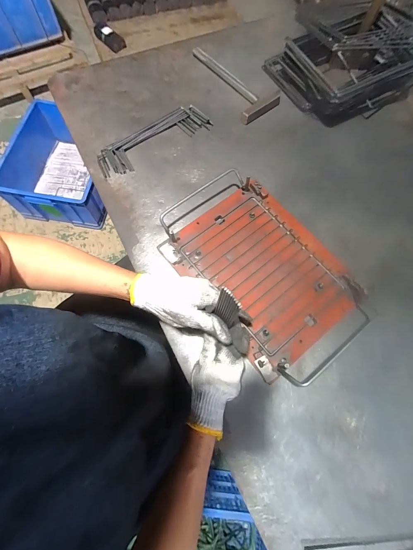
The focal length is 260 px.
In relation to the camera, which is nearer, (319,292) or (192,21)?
(319,292)

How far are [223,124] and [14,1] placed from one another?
5.550 feet

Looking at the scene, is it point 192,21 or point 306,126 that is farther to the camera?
point 192,21

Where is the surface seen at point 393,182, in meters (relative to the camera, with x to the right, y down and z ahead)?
(0.400, -0.197, 0.552)

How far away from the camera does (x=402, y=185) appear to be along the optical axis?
549mm

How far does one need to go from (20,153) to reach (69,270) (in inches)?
49.93

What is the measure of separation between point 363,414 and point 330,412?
0.179 ft

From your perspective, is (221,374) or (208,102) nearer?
(221,374)

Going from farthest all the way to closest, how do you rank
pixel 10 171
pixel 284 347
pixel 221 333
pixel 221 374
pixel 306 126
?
pixel 10 171, pixel 306 126, pixel 284 347, pixel 221 374, pixel 221 333

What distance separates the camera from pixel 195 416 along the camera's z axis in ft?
1.11

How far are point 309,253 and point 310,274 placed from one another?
1.63 inches

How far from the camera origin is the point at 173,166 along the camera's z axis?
543mm

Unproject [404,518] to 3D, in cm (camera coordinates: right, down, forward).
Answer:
(27.4, 33.6, 35.6)

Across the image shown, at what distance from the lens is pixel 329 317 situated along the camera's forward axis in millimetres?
440

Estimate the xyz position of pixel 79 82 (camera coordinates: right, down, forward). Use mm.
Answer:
(-303, -459, 615)

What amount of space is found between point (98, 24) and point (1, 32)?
56.3cm

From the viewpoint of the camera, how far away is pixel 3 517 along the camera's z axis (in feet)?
0.51

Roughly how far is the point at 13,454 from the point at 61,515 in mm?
55

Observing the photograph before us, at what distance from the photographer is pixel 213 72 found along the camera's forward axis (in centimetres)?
64.1

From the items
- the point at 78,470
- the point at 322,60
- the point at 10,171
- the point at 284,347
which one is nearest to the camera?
the point at 78,470

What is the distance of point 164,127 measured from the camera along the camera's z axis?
575mm

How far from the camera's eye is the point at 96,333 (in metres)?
0.32

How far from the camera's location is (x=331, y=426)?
15.44 inches
